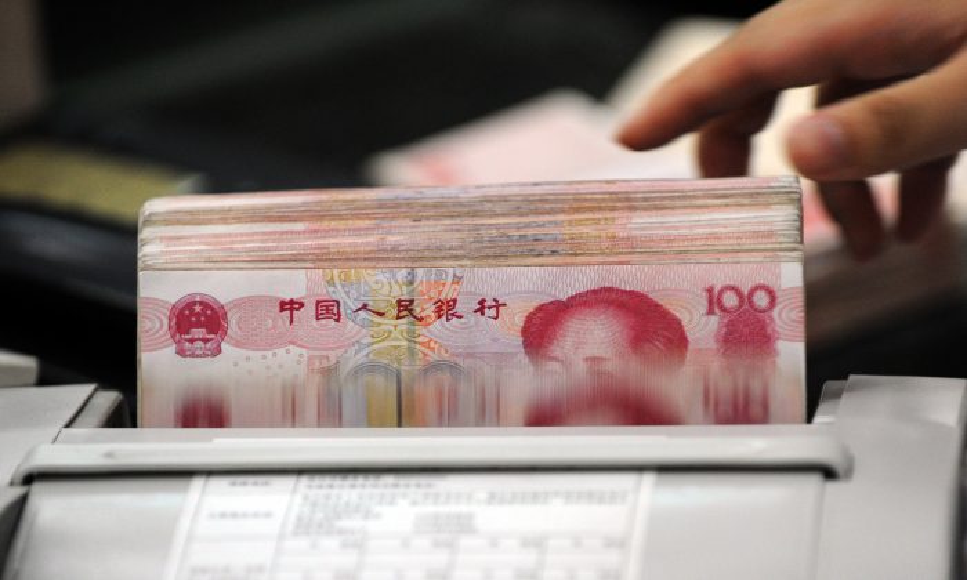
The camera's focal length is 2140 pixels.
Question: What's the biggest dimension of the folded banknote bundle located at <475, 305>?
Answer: Around 155 mm.

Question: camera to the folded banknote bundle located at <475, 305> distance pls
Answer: Around 499 mm.

